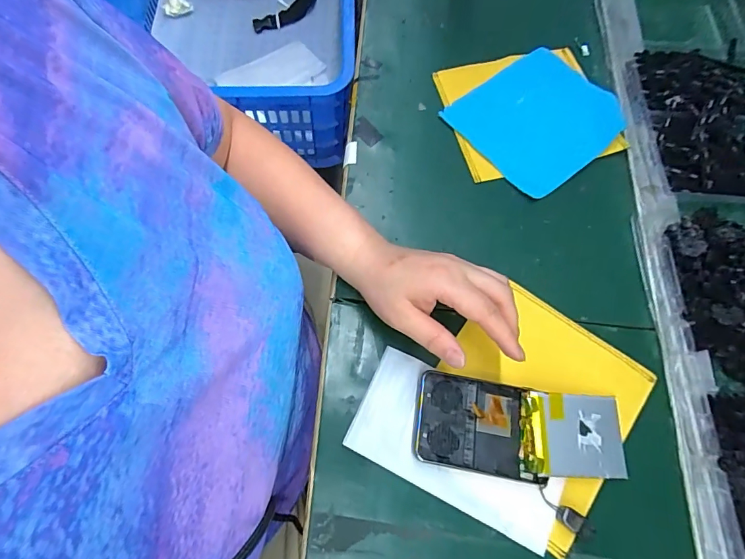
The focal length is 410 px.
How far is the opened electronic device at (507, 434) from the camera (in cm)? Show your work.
Edges: (416, 416), (623, 448)
True size ≈ 17.1 cm
Size in the image = √((623 - 416)² + (448 - 416)²) = 209 px
Depth = focal length · true size / size in the image = 410 · 17.1 / 209 = 33.5 cm
